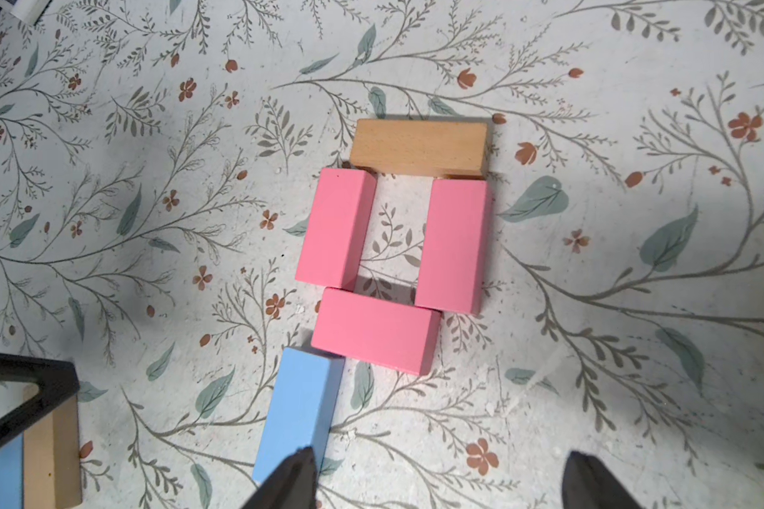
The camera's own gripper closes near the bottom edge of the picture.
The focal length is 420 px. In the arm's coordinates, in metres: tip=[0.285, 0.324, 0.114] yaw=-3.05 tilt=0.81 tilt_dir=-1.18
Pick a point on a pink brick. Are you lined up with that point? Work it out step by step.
Pink brick: at (381, 332)
Where the gripper would land if it went straight down: (513, 430)
Error right in the image ≈ -0.060 m
Error up in the image ≈ 0.040 m
Image right, in the arm's axes = (cos(yaw), sin(yaw)) = (cos(-3.05), sin(-3.05)) = (-0.996, -0.091)
Image up, in the arm's axes = (-sin(yaw), cos(yaw)) = (0.091, -0.996)
Move = error right * image right + error up * image up = -0.060 * (-0.996, -0.091) + 0.040 * (0.091, -0.996) = (0.063, -0.034) m
Goal = tip + move = (0.285, 0.324) + (0.063, -0.034) = (0.348, 0.290) m
Length of the move = sqrt(0.063^2 + (-0.034)^2) = 0.072 m
Lined up (within 0.02 m)? 0.072 >= 0.02, so no
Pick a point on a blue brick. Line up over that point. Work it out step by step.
Blue brick: at (302, 399)
Where the gripper would land if it went straight down: (513, 430)
Error right in the image ≈ -0.101 m
Error up in the image ≈ 0.010 m
Image right, in the arm's axes = (cos(yaw), sin(yaw)) = (cos(-3.05), sin(-3.05)) = (-0.996, -0.091)
Image up, in the arm's axes = (-sin(yaw), cos(yaw)) = (0.091, -0.996)
Move = error right * image right + error up * image up = -0.101 * (-0.996, -0.091) + 0.010 * (0.091, -0.996) = (0.102, -0.001) m
Goal = tip + move = (0.285, 0.324) + (0.102, -0.001) = (0.387, 0.323) m
Length of the move = sqrt(0.102^2 + (-0.001)^2) = 0.102 m
Already lined up (within 0.02 m)? 0.102 >= 0.02, so no
